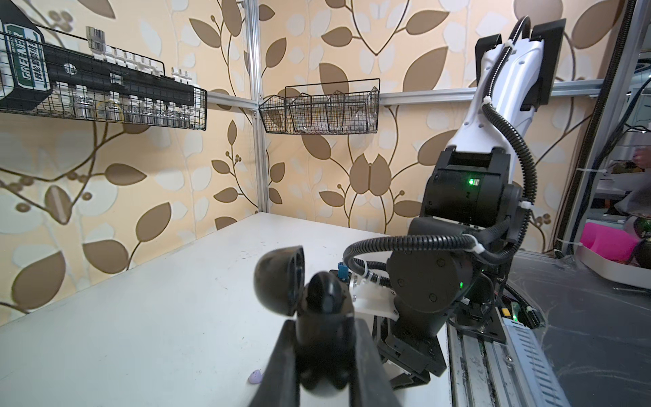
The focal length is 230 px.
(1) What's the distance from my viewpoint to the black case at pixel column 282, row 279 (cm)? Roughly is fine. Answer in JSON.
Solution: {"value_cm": 9}
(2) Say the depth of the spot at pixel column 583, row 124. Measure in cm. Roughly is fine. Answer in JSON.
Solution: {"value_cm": 56}
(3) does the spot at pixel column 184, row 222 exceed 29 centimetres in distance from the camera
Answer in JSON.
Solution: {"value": true}
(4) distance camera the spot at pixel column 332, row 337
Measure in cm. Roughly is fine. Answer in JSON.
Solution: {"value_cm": 7}
